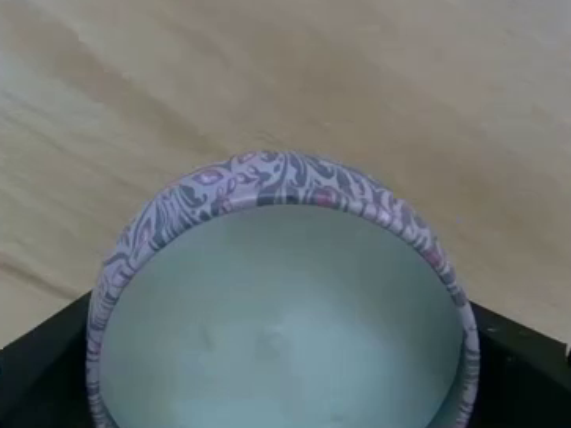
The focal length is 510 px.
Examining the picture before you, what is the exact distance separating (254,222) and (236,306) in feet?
0.04

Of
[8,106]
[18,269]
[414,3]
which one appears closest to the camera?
[414,3]

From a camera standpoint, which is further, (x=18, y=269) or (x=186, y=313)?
(x=18, y=269)

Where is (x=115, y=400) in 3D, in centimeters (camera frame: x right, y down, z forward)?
(-2.6, 2.9, 7.6)

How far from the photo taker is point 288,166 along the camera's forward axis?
7.4cm

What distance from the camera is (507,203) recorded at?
0.370 feet

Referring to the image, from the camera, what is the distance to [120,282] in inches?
2.75

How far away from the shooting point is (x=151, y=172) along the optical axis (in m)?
0.27

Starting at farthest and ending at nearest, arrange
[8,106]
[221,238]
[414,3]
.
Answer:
[8,106] → [414,3] → [221,238]

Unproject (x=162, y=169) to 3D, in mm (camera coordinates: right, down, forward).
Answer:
(-65, -23, 264)

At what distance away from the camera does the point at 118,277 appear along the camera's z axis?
0.07 m

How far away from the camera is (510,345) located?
0.08 metres

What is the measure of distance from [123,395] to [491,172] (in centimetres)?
8.4

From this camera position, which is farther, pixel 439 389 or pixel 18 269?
pixel 18 269

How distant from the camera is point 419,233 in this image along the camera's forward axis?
73 millimetres

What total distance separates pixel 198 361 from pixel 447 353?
38mm

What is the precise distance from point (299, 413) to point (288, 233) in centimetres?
3.0

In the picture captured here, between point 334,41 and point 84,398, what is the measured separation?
83 mm

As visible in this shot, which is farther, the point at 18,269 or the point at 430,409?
the point at 18,269

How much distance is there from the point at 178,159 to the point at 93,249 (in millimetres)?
73

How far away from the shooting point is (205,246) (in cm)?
7.4

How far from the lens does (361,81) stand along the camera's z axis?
10.9 centimetres

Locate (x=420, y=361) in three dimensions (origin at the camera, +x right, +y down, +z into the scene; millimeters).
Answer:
(21, 23, 81)
